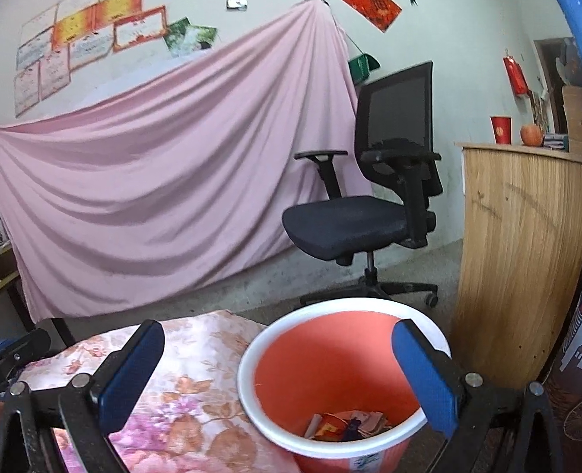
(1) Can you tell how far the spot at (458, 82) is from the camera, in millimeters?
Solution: It's about 1311 millimeters away.
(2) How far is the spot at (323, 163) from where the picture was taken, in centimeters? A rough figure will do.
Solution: Looks like 106 centimeters.
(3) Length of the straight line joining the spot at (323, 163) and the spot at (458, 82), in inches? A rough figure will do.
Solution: About 50 inches apart.
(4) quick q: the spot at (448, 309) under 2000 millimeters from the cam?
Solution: yes
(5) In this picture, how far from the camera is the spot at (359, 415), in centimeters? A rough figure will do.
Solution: I'd say 45 centimeters.
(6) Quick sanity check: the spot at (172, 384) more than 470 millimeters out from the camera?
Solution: no
